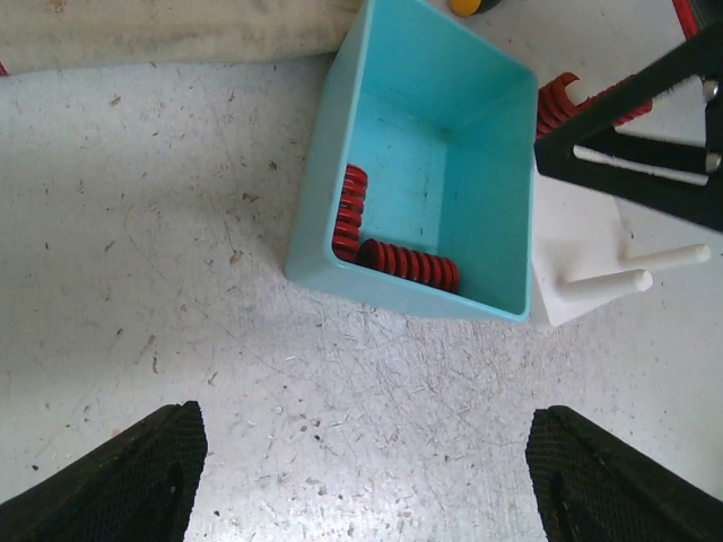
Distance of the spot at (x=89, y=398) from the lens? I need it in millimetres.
The camera is 182 mm from the spot at (x=89, y=398).
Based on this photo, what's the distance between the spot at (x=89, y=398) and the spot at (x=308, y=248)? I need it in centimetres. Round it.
11 cm
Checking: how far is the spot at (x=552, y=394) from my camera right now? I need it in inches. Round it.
12 in from the camera.
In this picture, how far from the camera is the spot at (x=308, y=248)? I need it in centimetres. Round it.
I'd say 19 cm.
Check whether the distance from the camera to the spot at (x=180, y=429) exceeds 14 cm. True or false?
False.
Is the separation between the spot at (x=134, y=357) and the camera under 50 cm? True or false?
True.
